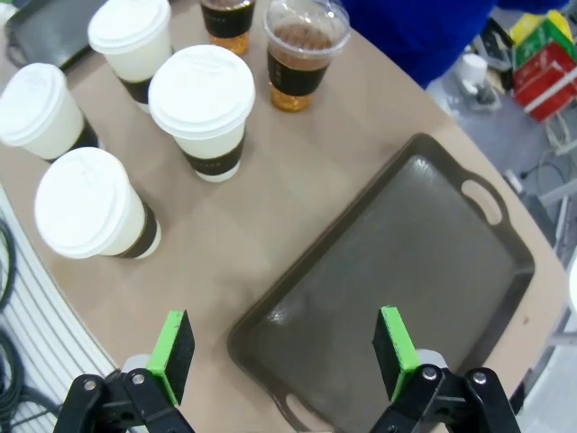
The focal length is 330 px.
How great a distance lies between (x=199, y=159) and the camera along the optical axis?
310mm

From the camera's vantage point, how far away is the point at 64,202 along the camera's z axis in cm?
20.8

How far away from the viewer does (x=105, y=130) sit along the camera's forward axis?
0.392m

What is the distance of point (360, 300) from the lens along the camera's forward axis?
0.386 m

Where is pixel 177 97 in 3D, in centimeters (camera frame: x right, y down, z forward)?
(-8.9, -10.2, 23.6)

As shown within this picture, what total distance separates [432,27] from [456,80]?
1.484 metres

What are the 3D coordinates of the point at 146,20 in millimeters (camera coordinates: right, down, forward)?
(-136, -197, 248)

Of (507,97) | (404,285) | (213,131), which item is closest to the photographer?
(213,131)

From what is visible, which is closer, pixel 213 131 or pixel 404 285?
pixel 213 131

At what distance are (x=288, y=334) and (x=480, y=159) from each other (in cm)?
39.6

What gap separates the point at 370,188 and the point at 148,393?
35.0 centimetres

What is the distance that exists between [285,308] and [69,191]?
10.28 inches

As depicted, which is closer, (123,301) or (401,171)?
(123,301)

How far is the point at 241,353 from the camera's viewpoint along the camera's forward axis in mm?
344

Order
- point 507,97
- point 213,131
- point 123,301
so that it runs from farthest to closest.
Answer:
point 507,97 > point 123,301 > point 213,131

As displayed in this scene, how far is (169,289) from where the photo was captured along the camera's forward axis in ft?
1.198

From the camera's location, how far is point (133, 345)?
1.136 feet

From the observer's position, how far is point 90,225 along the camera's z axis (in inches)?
8.18

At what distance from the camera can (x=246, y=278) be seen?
14.90 inches

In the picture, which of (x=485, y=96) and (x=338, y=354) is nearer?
(x=338, y=354)

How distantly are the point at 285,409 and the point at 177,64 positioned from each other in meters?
0.357

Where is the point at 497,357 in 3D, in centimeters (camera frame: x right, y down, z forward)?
(31.3, 19.8, 39.5)

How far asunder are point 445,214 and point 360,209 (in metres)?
0.135
